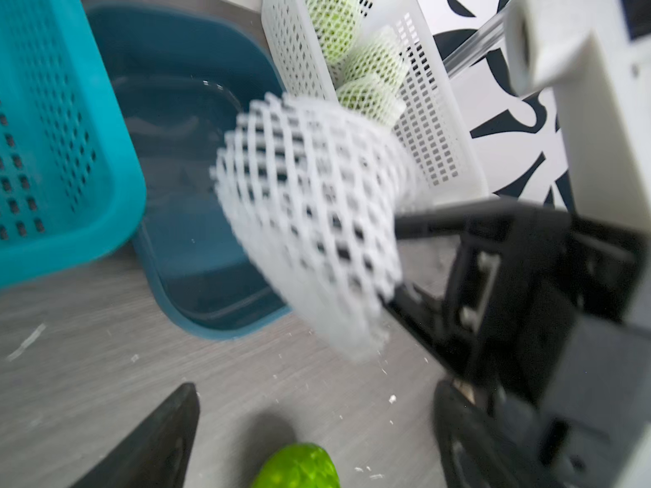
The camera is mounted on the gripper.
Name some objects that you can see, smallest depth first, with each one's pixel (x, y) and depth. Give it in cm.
- green fruit in net: [368, 95], 32.3 cm
- green fruit in net: [383, 55], 36.0 cm
- white plastic basket: [432, 127], 42.2 cm

